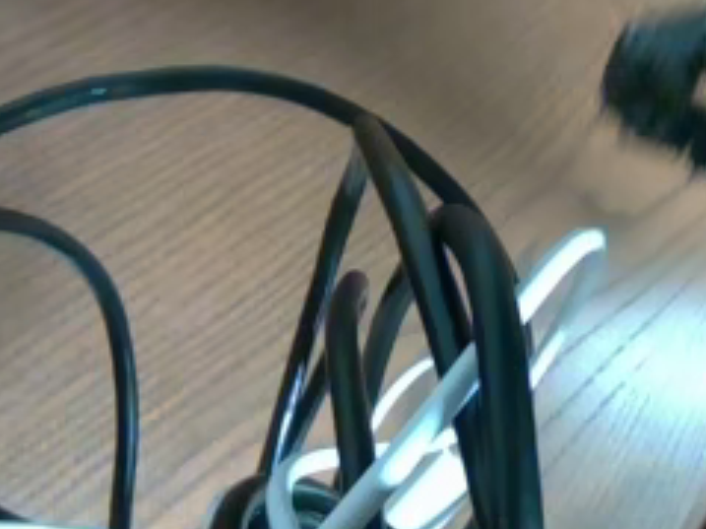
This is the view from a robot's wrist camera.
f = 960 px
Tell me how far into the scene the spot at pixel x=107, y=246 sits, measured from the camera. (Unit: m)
0.320

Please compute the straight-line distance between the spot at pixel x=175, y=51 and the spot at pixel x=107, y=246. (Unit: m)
0.075

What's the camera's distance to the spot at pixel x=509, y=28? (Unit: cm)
46.6

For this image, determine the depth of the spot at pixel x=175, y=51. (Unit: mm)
347

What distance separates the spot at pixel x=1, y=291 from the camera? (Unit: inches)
11.8

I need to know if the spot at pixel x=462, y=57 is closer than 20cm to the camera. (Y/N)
N

